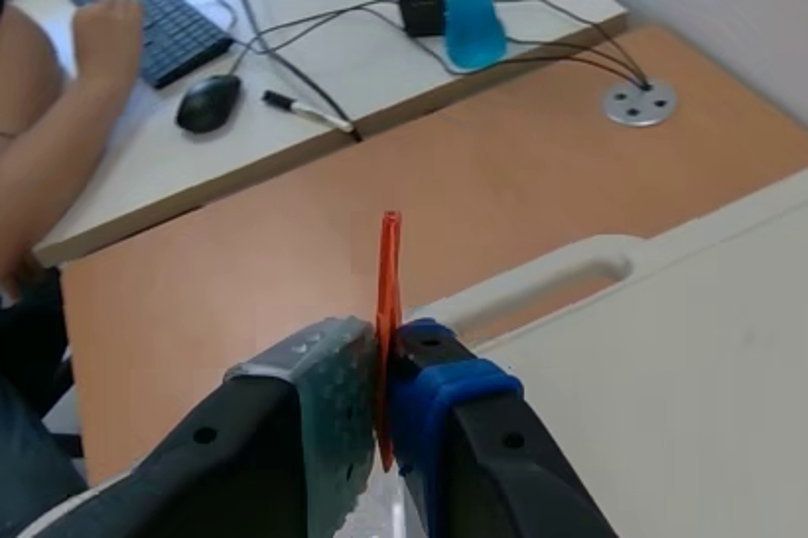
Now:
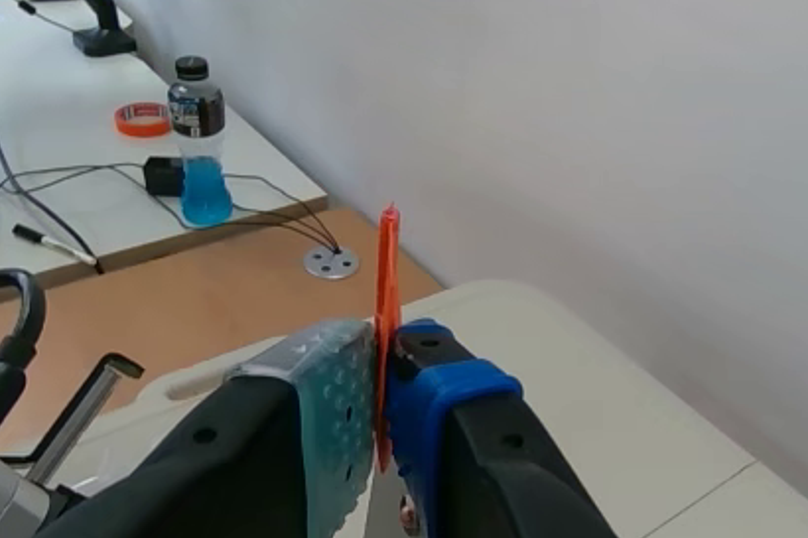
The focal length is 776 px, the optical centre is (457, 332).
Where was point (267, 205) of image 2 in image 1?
[550, 34]
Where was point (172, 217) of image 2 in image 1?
[436, 62]
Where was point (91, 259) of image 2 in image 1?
[346, 124]
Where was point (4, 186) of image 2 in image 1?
[253, 46]
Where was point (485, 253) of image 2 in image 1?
out of view
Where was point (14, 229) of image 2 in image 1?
[264, 96]
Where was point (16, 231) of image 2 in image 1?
[266, 98]
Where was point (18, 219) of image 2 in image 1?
[268, 84]
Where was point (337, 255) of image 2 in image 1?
[647, 92]
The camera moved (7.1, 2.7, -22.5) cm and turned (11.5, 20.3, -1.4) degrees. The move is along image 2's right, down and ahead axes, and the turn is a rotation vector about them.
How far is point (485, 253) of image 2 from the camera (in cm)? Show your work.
Match in image 1: out of view, so can't triangulate
Estimated depth ≈ 94.0 cm
